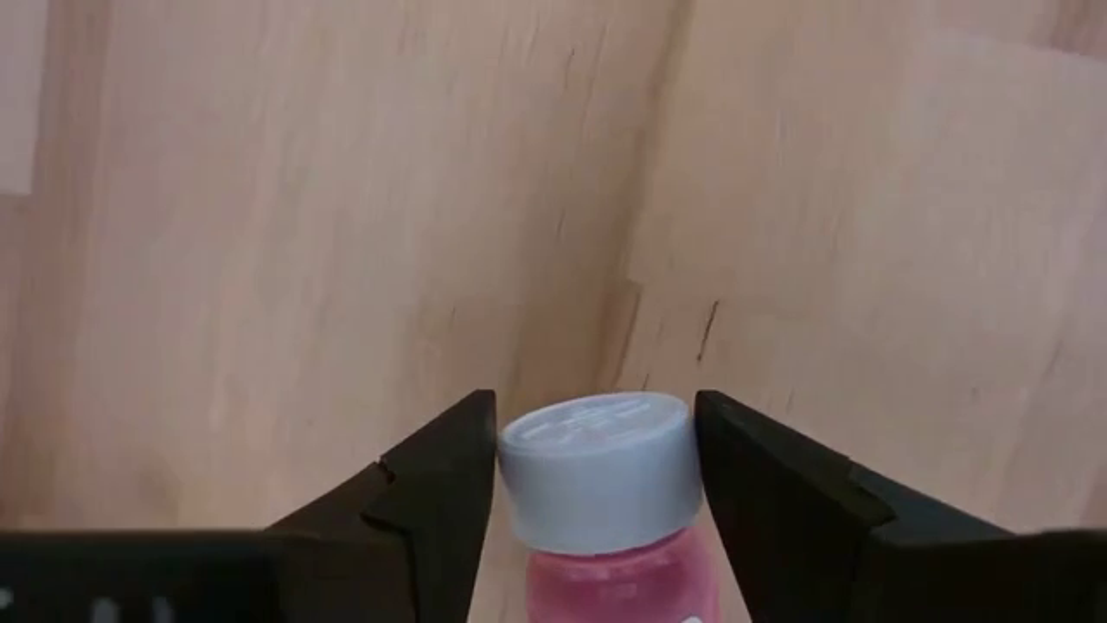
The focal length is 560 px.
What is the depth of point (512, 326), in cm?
12.8
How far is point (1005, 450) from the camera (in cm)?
12.5
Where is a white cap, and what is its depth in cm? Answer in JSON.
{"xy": [597, 452], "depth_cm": 9.2}
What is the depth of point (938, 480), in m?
0.127
